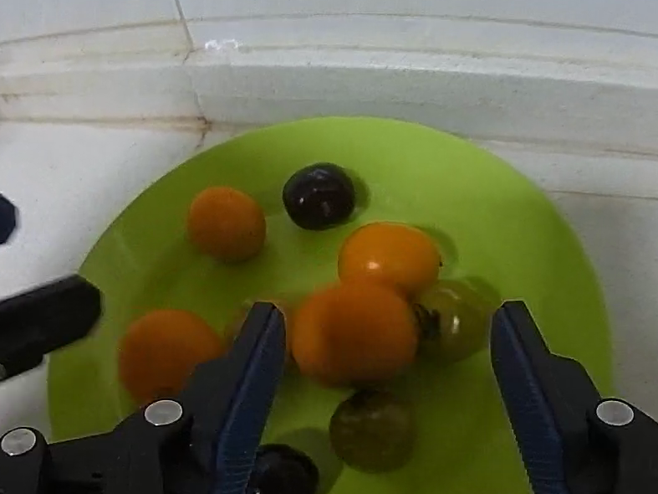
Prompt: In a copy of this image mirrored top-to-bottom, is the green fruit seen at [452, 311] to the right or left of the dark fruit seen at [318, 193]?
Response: Right.

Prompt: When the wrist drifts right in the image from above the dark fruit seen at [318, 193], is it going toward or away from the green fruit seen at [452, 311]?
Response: Toward.

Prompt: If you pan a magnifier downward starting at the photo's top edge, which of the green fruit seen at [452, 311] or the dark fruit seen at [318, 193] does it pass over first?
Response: The dark fruit.

